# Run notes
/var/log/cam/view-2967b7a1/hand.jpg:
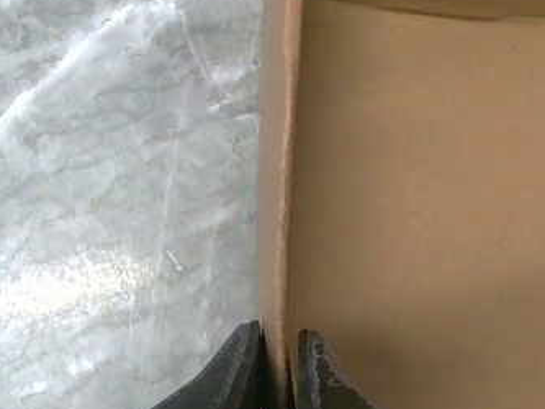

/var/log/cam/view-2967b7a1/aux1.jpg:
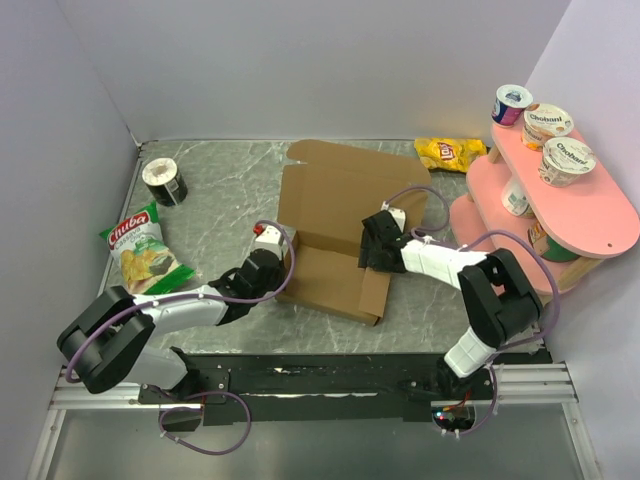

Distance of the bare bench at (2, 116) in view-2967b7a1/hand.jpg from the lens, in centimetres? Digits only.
19.6
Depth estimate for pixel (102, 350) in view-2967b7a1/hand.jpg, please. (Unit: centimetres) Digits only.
18.5
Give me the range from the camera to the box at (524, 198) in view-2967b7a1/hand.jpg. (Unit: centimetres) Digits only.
19.9
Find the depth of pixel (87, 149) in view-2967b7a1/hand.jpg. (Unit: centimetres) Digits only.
19.6
